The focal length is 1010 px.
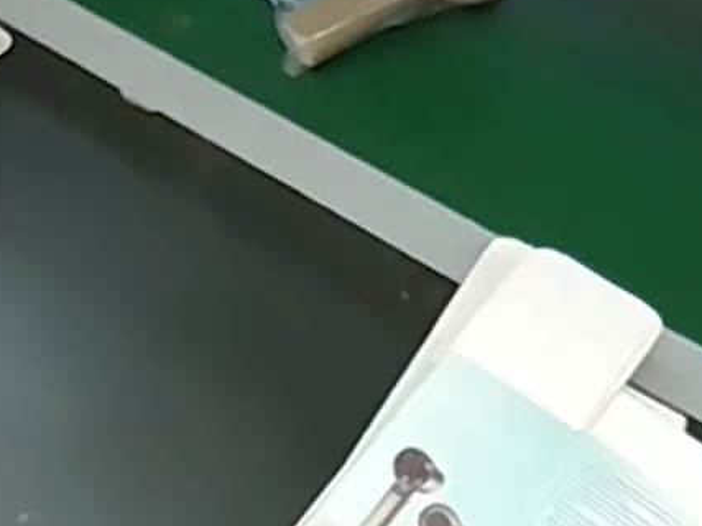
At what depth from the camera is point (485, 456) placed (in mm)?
411

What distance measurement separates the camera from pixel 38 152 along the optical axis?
0.506 m

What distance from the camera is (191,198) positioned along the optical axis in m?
0.513

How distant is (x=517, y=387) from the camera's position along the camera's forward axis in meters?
0.431

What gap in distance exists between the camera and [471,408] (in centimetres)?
42.3

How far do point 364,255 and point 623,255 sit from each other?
0.328 m

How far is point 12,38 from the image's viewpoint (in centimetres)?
54.3

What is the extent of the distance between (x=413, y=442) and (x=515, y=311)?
0.257 ft

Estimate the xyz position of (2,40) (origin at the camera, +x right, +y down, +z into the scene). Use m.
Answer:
(-0.196, -0.125, 0.536)

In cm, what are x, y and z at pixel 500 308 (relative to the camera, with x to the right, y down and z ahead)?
(6.0, 1.8, 45.1)

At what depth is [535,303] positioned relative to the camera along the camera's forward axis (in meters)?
0.453

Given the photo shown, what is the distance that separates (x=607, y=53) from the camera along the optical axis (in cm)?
72.8

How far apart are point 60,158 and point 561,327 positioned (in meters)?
0.256

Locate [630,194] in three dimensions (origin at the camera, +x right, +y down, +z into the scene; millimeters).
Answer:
(191, -51, 762)

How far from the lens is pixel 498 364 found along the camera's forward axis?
0.435m
